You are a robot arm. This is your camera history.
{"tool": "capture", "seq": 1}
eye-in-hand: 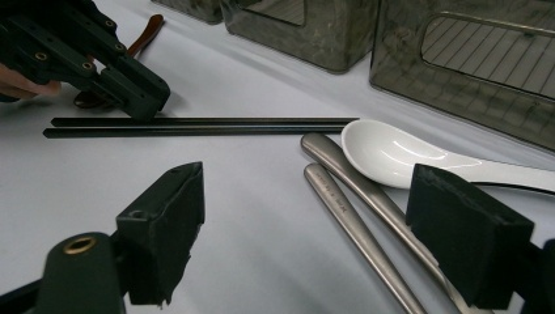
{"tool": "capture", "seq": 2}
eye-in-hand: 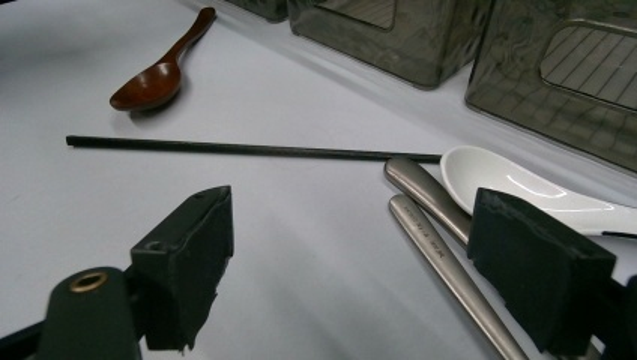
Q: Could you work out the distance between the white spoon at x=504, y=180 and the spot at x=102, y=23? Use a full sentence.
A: The Euclidean distance from the white spoon at x=504, y=180 to the spot at x=102, y=23 measures 40.8 centimetres.
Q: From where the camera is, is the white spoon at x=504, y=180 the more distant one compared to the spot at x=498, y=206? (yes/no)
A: yes
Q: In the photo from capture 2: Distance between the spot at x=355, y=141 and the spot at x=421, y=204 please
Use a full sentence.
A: From the spot at x=355, y=141 to the spot at x=421, y=204 it is 5.7 centimetres.
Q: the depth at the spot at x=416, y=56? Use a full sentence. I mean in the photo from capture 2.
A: The distance from the camera to the spot at x=416, y=56 is 20.8 centimetres.
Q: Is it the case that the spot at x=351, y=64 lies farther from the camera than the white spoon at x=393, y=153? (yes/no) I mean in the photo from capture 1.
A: yes
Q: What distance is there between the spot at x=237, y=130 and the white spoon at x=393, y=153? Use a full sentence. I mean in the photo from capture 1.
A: The direct distance between the spot at x=237, y=130 and the white spoon at x=393, y=153 works out to 10.2 centimetres.
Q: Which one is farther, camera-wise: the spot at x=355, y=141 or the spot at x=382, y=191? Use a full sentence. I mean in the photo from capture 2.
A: As for the spot at x=355, y=141 and the spot at x=382, y=191, the farther away is the spot at x=355, y=141.
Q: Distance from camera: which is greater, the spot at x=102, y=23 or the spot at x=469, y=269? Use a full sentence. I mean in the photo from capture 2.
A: Of the pair the spot at x=102, y=23 and the spot at x=469, y=269, the one farther out is the spot at x=102, y=23.
